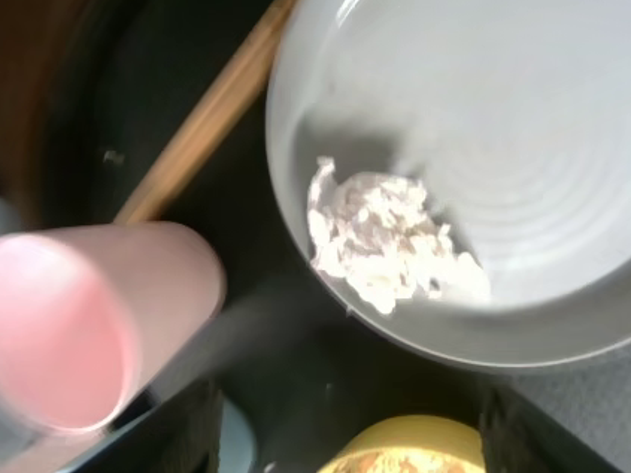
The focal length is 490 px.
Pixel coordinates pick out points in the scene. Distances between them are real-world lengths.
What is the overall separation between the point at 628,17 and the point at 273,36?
0.142 metres

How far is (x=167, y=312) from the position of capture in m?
0.195

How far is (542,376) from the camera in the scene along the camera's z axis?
0.210 meters

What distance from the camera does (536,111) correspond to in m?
0.186

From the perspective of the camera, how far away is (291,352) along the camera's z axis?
9.85 inches

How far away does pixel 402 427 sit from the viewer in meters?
0.219

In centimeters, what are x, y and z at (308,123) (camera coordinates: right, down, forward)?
(-0.3, -5.0, 21.5)

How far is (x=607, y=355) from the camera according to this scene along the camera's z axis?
0.199m

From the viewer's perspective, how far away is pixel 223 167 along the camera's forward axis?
9.48 inches

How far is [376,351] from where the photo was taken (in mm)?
234

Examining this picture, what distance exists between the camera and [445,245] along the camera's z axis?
0.687ft

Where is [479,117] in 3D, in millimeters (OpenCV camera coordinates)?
(68, -49, 194)

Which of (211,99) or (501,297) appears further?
(211,99)

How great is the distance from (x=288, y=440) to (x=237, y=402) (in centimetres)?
3.4

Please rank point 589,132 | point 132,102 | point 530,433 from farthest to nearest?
point 132,102, point 589,132, point 530,433

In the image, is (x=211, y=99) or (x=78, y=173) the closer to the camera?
(x=211, y=99)

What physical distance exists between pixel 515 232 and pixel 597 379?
7.5cm

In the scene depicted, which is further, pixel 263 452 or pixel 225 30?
pixel 263 452

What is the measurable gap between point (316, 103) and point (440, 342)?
0.117 m

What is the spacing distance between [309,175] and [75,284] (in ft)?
0.366

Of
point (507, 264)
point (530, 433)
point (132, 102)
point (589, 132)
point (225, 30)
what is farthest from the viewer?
point (132, 102)

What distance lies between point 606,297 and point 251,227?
16.0 cm

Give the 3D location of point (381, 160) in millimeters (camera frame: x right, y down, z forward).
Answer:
(29, -33, 211)
